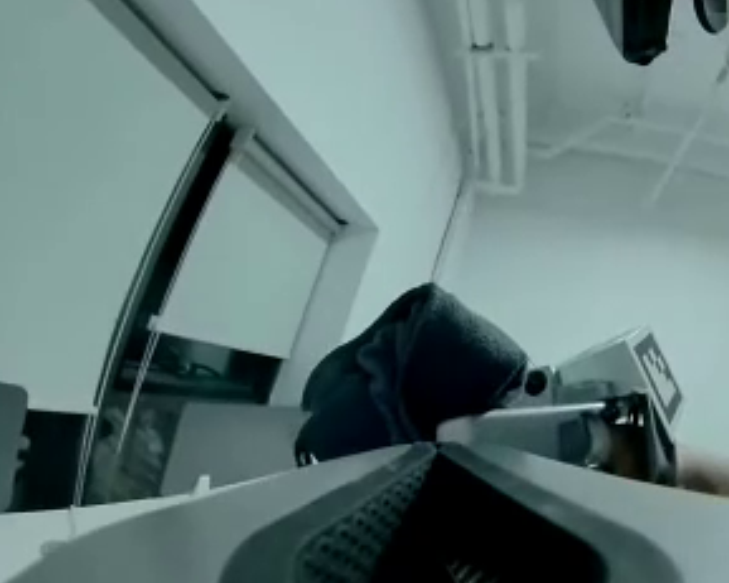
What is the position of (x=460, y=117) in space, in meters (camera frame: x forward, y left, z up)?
(2.372, -0.628, 1.189)

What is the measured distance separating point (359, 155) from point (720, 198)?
3210mm

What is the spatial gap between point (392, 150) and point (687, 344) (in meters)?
2.568

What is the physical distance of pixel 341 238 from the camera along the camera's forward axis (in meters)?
1.726

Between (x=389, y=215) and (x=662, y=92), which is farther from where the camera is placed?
(x=662, y=92)

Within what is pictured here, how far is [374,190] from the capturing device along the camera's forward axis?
1571 millimetres

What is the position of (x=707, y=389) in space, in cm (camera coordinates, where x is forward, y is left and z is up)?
(209.4, -247.2, -78.7)

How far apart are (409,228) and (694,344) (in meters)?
2.327

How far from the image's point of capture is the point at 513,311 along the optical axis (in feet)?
8.866

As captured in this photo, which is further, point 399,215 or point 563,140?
point 563,140

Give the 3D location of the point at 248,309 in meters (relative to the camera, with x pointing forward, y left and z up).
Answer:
(1.353, 0.410, -0.064)

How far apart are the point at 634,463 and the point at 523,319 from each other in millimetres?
2702

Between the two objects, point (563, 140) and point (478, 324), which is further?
point (563, 140)

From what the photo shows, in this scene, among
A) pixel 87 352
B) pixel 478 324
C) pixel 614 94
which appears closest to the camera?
pixel 478 324

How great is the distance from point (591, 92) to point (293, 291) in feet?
8.775

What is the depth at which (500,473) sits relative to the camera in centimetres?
8.8

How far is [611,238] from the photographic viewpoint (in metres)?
2.592

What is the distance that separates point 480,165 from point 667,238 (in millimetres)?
1653

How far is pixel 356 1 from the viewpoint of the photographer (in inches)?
43.38

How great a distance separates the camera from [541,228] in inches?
110.03

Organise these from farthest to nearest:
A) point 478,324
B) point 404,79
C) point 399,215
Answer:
point 399,215
point 404,79
point 478,324

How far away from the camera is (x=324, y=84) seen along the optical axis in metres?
1.089

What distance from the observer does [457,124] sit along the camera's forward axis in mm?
2441
